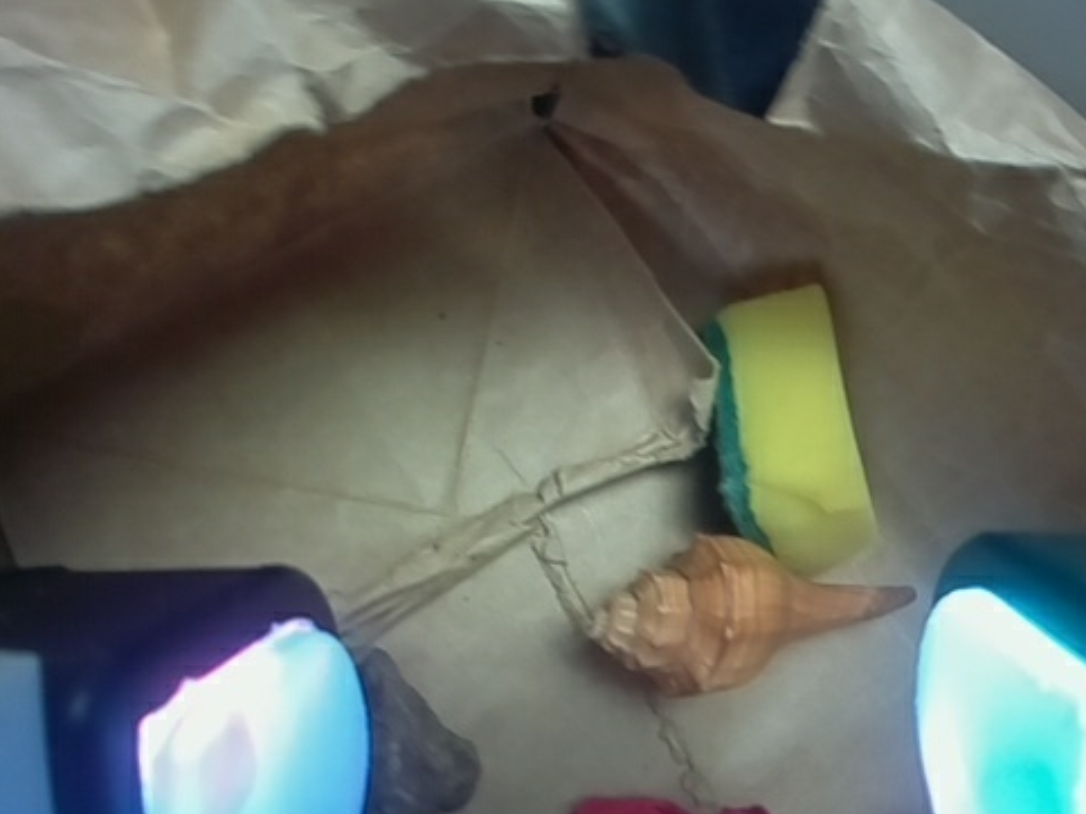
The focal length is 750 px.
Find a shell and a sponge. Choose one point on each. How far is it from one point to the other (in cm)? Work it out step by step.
Shell: pixel (738, 612), depth ~ 14.0 cm
Sponge: pixel (797, 421), depth ~ 15.7 cm
Offset in the image plane ~ 3.8 cm
Depth offset = 15.7 - 14.0 = 1.7 cm
Total distance = sqrt(offset in the image plane**2 + depth offset**2) = sqrt(3.8**2 + 1.7**2) = 4.2 cm
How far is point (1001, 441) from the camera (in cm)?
17.0
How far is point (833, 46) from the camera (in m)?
0.10
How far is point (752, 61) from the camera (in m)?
0.10
